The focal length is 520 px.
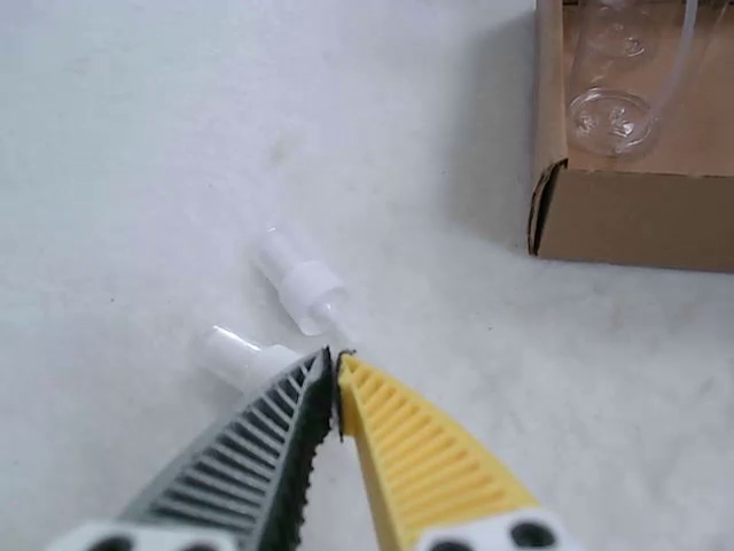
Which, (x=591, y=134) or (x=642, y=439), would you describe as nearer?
(x=642, y=439)

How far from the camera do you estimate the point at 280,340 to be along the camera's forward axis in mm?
196

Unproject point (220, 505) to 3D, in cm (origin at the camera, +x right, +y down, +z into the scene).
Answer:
(-2.3, 3.6, 8.2)

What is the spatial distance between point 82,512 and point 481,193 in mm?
188

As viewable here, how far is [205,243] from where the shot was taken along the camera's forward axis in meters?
0.225

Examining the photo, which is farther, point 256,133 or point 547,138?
point 256,133

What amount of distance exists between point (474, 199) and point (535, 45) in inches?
3.90

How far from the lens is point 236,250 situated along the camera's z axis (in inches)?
8.69

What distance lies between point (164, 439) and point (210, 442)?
102 mm

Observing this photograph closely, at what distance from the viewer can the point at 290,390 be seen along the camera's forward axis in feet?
0.380

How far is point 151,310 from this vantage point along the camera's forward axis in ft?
0.693

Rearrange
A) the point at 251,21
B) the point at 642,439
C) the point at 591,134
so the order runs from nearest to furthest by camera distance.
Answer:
the point at 642,439, the point at 591,134, the point at 251,21

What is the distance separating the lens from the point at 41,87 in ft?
0.992

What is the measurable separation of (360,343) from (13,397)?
136 millimetres

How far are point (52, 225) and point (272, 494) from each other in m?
0.217

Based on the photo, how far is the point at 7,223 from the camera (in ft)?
0.817

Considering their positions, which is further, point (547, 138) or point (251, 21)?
point (251, 21)

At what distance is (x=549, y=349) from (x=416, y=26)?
0.192m

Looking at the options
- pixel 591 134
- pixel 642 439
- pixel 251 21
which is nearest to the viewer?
pixel 642 439

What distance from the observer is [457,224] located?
8.31 inches

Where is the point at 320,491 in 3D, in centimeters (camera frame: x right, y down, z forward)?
(-1.6, 6.9, 16.6)

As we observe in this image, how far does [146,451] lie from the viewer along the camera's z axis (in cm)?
18.1

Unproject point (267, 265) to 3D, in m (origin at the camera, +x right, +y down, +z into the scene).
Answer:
(-0.041, -0.004, 0.209)
